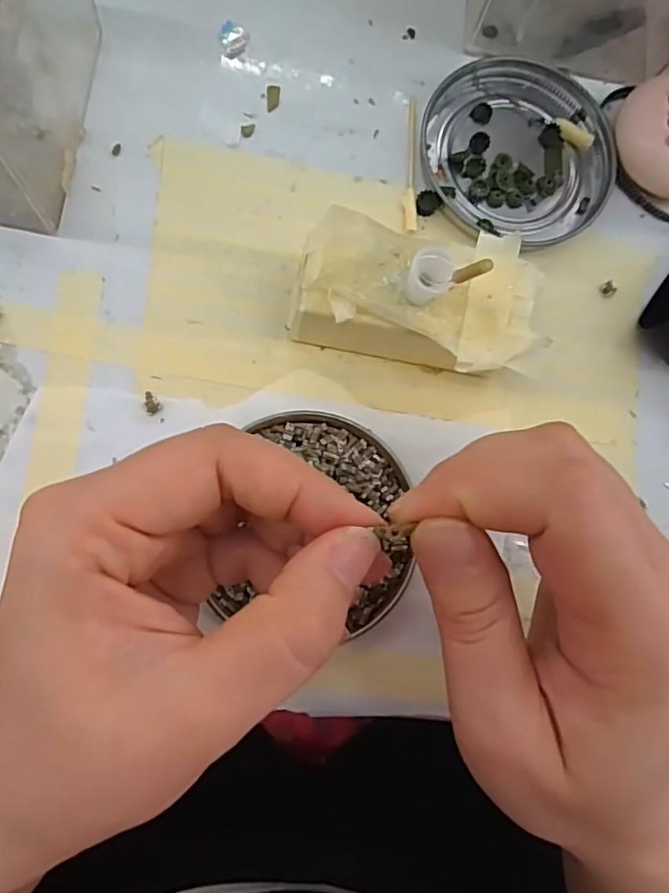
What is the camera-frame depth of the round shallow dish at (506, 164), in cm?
24.4
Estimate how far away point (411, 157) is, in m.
0.238
